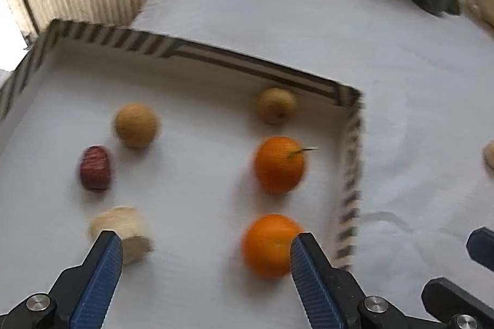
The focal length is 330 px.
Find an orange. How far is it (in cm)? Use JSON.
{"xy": [267, 239], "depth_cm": 15.9}
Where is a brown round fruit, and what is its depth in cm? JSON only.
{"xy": [135, 122], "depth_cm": 18.9}
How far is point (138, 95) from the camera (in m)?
0.222
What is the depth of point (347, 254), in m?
0.150
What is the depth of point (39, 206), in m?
0.186
